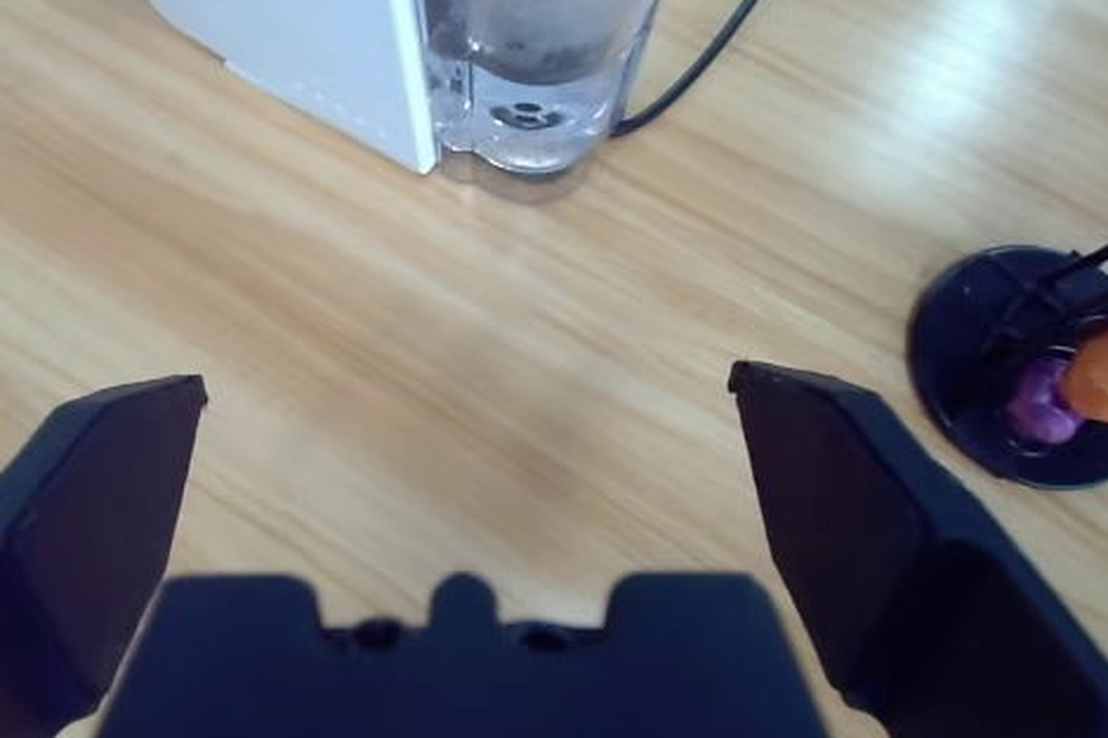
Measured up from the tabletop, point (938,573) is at 0.227 m.
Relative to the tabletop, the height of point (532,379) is 0.000 m.
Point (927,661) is 0.220 m above the tabletop.
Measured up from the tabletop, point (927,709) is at 0.219 m.
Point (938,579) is 0.227 m above the tabletop.
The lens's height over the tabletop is 0.304 m.
